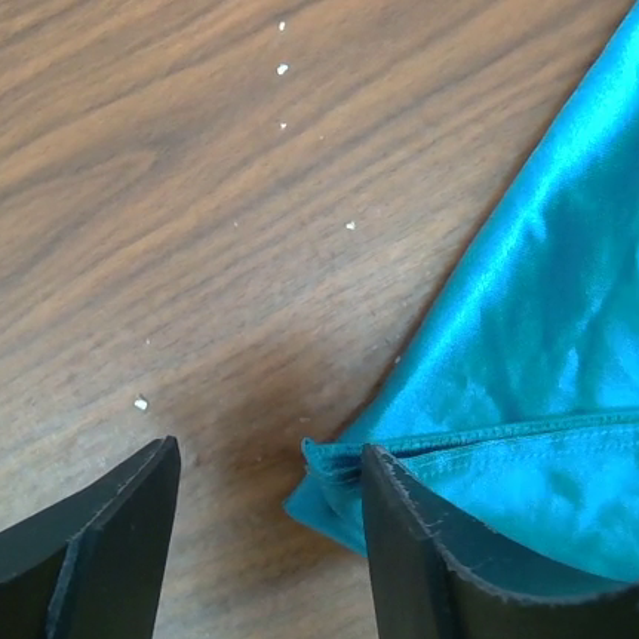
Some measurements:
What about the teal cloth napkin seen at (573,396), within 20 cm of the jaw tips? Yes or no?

Yes.

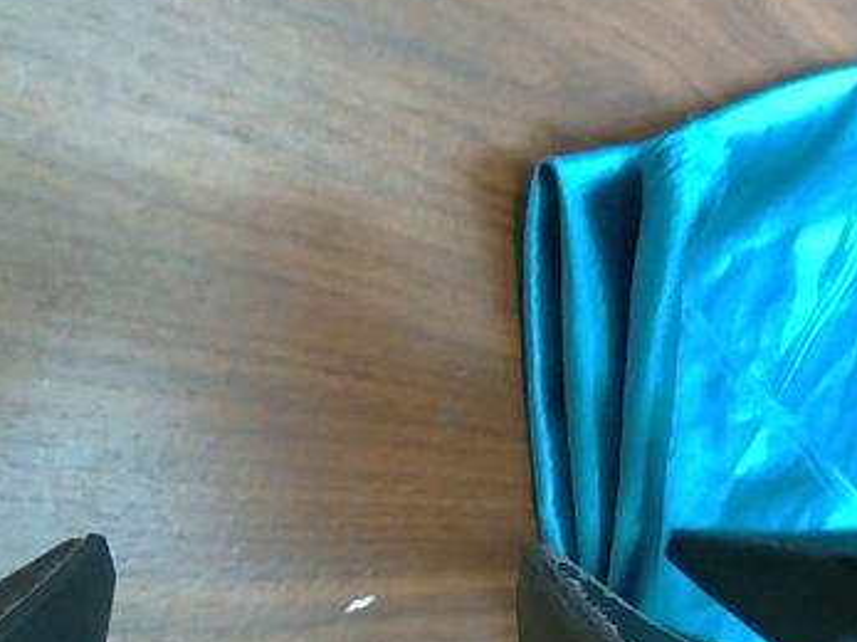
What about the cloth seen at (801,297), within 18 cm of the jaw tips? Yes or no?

No.

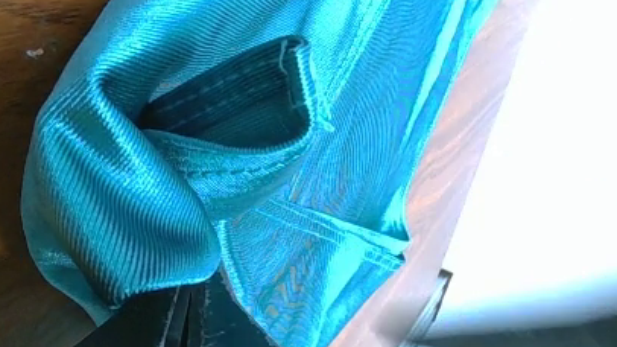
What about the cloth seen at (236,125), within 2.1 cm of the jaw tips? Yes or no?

No.

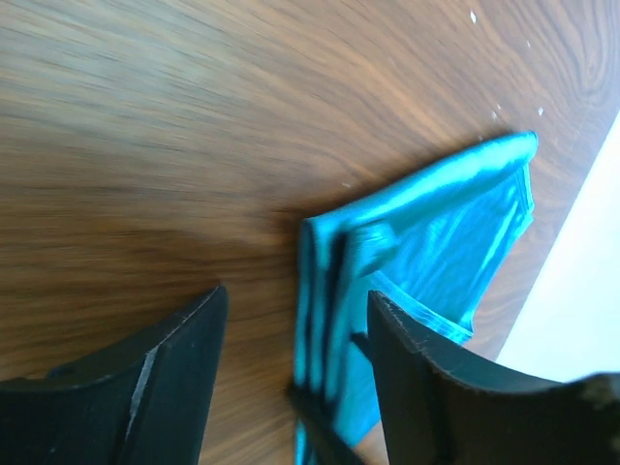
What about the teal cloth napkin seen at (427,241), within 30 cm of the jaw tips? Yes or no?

Yes.

